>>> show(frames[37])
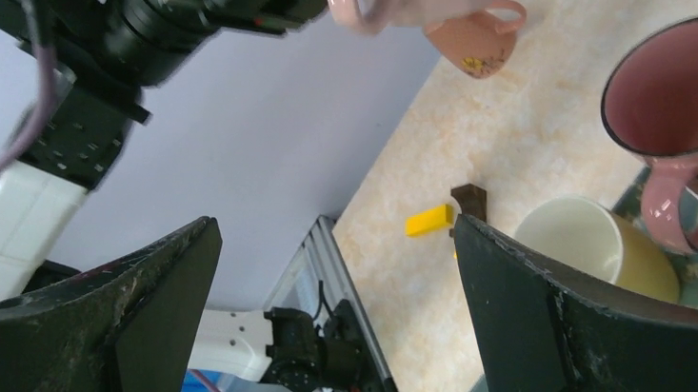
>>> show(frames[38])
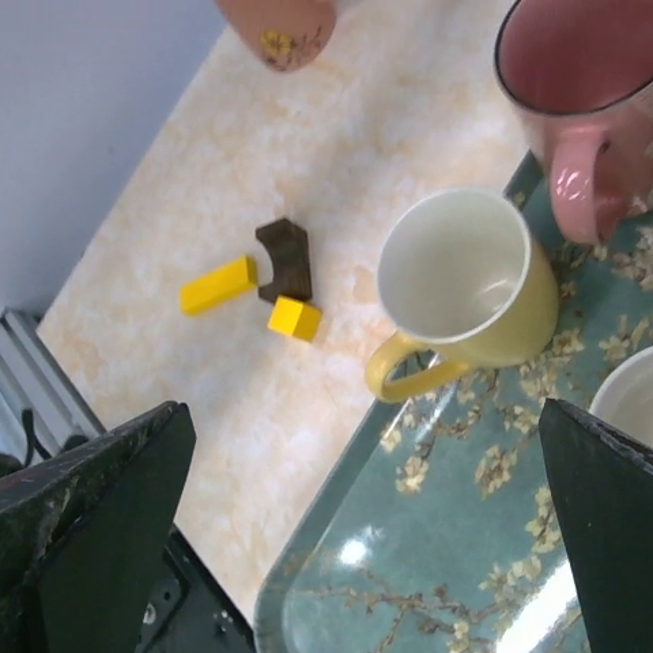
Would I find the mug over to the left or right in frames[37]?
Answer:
right
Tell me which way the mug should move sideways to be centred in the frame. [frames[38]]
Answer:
left
